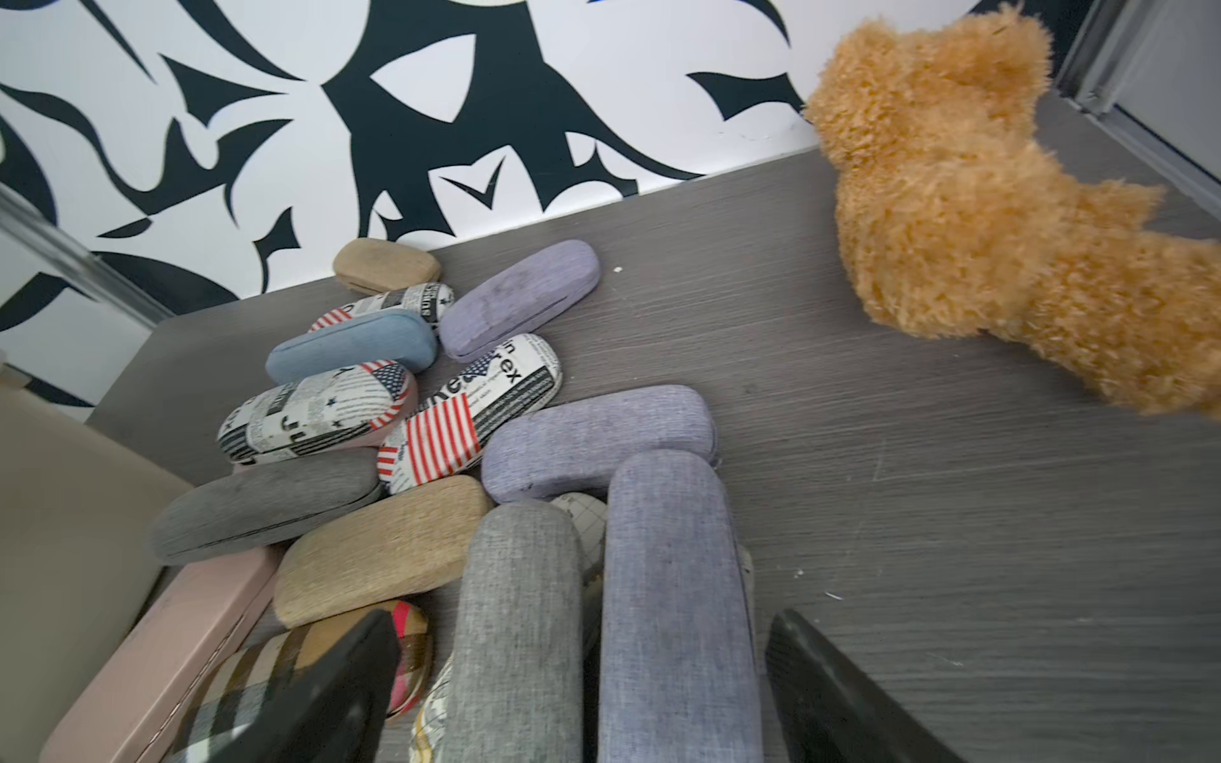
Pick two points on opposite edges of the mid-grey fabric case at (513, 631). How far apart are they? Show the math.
True size ≈ 5.7 cm
Opposite edges: (455, 631), (581, 631)
Apparent size = 581 - 455 = 126 px
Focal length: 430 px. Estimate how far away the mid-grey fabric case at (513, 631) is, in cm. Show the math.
Depth = focal length × true size / apparent size = 430 × 5.7 / 126 = 19.5 cm
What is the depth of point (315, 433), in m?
0.320
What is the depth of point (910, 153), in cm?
25.3
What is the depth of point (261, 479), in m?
0.315
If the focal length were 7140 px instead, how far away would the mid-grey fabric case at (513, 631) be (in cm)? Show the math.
Depth = focal length × true size / apparent size = 7140 × 5.7 / 126 = 323.0 cm
